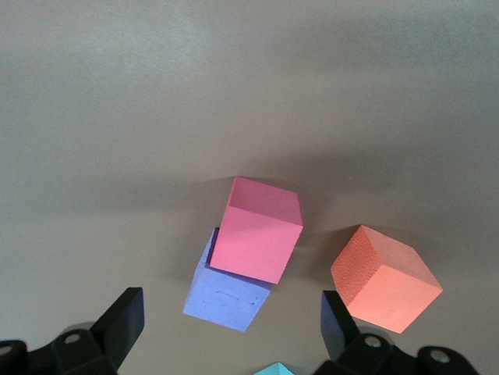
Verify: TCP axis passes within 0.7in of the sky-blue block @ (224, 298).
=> no
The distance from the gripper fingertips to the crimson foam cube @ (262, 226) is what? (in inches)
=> 3.0in
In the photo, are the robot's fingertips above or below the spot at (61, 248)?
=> below
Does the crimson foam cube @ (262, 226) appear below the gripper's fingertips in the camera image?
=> no
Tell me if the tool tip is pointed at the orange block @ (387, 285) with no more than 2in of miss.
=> no
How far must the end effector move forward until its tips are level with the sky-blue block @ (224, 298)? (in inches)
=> 3.8in
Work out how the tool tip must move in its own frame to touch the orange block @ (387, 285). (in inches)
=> right: 4.8in, down: 0.9in, forward: 3.3in
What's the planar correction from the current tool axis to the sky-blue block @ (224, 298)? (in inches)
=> left: 0.6in, down: 1.6in
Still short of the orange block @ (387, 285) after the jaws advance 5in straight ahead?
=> no
